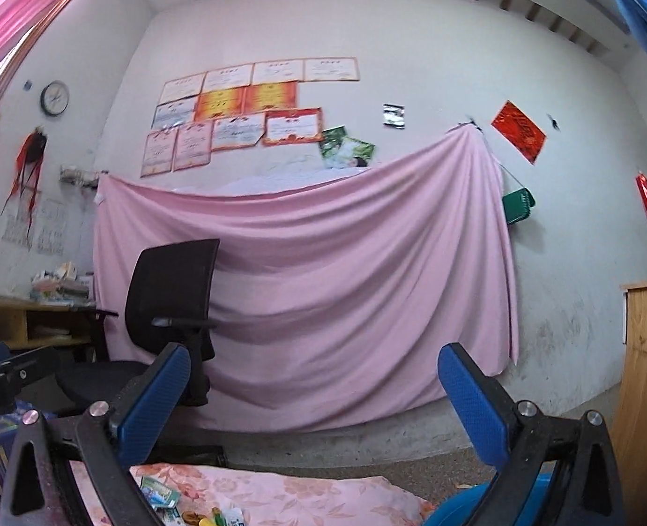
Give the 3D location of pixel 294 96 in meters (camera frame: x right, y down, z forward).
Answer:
(-0.138, -0.837, 1.273)

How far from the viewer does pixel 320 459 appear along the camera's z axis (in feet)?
3.38

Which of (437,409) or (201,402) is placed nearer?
(201,402)

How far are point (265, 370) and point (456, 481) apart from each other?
89.7 cm

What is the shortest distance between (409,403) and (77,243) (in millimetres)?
1818

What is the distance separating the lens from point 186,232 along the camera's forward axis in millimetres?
1096

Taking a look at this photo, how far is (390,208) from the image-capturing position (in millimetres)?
1133

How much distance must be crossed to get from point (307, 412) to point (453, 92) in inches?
68.23

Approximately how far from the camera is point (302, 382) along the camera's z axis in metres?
1.01

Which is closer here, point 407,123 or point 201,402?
point 201,402

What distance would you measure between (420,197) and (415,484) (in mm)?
1176

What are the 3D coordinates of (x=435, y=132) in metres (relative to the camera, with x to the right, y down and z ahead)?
(0.558, -0.638, 1.236)

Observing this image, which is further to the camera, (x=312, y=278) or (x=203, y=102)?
(x=203, y=102)

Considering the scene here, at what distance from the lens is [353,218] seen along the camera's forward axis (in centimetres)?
111.5

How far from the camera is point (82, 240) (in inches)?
45.65

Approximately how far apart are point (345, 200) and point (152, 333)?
92.0 centimetres

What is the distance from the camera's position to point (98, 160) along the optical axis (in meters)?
1.25

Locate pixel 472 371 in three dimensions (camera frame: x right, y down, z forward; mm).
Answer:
(53, 38, 86)

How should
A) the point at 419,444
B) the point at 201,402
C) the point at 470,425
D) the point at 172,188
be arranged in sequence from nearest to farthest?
the point at 470,425 → the point at 201,402 → the point at 419,444 → the point at 172,188

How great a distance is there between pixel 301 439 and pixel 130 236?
1168 mm

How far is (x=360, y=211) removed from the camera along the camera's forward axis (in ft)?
3.68

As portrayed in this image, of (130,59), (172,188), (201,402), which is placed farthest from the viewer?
(130,59)

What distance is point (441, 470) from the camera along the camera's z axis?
0.89 metres
